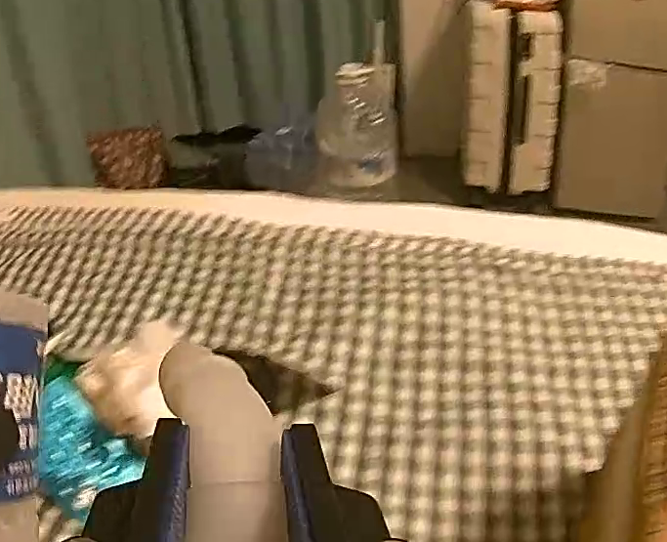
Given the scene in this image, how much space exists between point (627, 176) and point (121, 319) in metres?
1.69

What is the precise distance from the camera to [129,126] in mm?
2043

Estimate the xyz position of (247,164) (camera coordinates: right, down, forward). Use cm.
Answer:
(-26.1, -33.0, 183.5)

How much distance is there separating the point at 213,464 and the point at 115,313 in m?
0.47

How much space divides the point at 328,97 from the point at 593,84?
785 mm

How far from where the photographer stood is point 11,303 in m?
0.14

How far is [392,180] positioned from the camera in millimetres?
1832

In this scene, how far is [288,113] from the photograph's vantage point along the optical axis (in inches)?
90.12

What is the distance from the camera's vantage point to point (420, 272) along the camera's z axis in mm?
567

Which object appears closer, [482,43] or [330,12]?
[482,43]

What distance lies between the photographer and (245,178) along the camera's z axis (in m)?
1.91

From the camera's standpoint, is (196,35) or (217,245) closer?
(217,245)

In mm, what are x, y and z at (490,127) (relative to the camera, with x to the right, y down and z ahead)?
(475, -421, 1721)

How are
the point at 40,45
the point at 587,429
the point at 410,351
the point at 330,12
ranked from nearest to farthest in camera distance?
the point at 587,429, the point at 410,351, the point at 40,45, the point at 330,12

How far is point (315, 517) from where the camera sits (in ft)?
0.29

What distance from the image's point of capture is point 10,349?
5.38 inches

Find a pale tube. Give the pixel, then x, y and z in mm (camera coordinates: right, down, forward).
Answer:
[231,508], at (-19, 46, 110)

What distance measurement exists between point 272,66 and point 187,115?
0.40 meters
